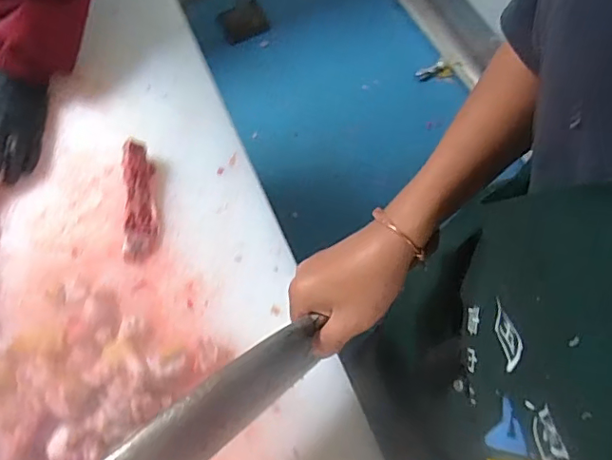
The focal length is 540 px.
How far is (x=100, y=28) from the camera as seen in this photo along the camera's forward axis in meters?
0.702

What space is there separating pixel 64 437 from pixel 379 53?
5.270ft

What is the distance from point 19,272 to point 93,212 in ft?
0.343

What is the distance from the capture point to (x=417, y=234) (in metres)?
0.439

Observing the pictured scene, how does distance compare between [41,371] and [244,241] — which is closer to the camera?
[41,371]

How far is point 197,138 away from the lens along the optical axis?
0.670m

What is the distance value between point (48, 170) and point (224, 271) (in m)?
0.256

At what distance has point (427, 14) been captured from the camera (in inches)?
64.91

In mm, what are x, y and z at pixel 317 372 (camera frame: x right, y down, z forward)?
(12, 146, 558)

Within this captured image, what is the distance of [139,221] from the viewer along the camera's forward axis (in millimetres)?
619

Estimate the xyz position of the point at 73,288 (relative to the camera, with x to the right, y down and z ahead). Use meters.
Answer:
(-0.261, 0.066, 0.608)

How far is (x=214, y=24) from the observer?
64.81 inches

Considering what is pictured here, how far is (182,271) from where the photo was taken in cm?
61.4

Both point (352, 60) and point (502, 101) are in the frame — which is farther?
point (352, 60)

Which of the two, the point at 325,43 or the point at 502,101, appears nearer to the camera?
the point at 502,101

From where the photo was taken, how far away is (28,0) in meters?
0.626

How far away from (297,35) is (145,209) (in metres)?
1.283

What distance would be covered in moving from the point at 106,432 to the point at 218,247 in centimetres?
22.3

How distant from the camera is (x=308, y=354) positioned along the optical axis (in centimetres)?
46.5

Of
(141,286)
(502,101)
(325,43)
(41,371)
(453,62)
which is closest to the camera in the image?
(502,101)

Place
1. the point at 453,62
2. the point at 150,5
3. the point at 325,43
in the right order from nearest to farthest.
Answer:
the point at 150,5, the point at 453,62, the point at 325,43

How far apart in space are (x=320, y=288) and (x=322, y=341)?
46 mm

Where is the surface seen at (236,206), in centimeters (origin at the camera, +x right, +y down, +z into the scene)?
(-8.3, -2.8, 64.6)
